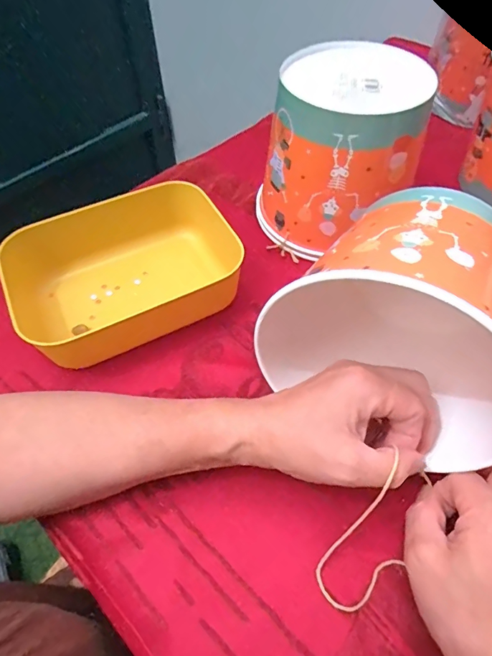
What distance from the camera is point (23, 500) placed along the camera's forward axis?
0.252m

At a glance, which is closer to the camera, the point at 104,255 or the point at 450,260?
the point at 450,260

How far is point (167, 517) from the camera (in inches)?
11.13

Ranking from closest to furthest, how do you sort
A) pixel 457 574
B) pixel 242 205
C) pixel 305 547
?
pixel 457 574
pixel 305 547
pixel 242 205

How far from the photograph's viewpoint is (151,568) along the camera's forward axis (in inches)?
10.59

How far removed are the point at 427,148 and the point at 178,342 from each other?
1.661 feet

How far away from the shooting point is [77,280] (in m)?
0.408

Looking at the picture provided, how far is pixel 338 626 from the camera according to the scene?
0.251 metres

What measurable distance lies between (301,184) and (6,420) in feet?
0.988

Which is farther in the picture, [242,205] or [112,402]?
[242,205]

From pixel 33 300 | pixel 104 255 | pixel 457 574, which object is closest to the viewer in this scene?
pixel 457 574

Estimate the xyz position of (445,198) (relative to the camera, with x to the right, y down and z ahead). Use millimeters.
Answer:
(133, -87, 275)

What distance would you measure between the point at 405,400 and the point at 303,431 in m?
0.066

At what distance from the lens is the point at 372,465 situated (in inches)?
9.27

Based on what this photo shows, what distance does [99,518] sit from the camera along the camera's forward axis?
0.287 metres

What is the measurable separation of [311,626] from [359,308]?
22.1cm

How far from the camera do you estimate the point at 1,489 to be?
250 millimetres

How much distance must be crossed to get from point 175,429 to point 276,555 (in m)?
0.106

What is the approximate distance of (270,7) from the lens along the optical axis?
3.905 feet

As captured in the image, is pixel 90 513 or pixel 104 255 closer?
pixel 90 513

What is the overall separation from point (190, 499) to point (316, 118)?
30.6cm

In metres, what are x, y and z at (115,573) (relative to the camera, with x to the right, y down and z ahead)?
(-0.086, 0.161, 0.271)

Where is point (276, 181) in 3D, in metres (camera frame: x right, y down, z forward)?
(0.029, -0.141, 0.398)
